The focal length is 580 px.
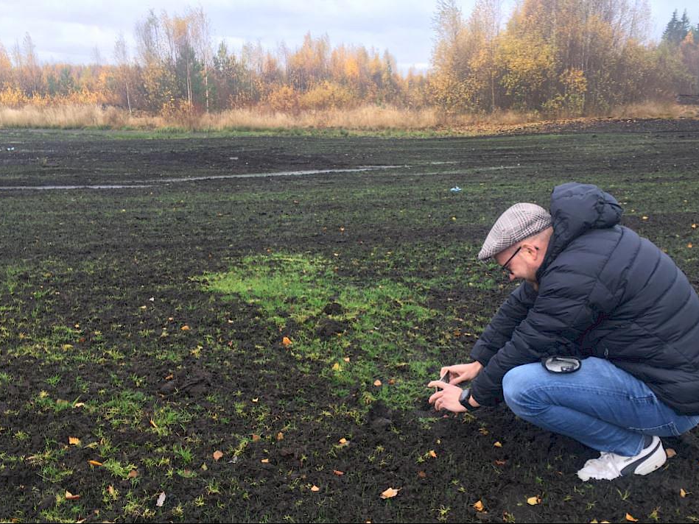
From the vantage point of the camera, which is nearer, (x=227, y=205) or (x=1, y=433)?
(x=1, y=433)

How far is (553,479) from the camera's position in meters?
3.20

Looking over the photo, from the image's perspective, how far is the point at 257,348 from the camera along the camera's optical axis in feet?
15.8

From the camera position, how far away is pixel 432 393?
13.7 feet

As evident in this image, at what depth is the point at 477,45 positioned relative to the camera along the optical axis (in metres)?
32.3

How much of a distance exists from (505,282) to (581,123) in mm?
23494

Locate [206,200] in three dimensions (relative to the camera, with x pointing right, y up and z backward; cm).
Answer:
(-269, 115, -1086)

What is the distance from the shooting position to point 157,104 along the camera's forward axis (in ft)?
120

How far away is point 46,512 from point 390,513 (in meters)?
1.74

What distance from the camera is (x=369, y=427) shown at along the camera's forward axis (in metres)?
3.75

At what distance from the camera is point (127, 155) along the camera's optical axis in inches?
695

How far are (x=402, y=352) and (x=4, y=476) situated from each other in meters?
2.89

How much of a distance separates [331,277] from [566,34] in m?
32.1

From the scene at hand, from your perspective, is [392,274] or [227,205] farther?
[227,205]

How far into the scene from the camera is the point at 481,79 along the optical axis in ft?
103

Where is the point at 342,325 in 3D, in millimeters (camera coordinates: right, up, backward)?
(-68, -576, -5266)

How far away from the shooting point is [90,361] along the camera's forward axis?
4.49 m

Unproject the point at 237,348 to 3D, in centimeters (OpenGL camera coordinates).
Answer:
(-93, -72, -480)

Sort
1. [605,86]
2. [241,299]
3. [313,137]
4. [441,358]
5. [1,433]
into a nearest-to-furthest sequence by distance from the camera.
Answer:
[1,433] → [441,358] → [241,299] → [313,137] → [605,86]

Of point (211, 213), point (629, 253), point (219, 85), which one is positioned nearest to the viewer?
point (629, 253)

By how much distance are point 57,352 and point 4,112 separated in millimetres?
33193

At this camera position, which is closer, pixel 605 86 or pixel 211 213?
pixel 211 213

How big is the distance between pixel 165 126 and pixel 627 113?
2351cm
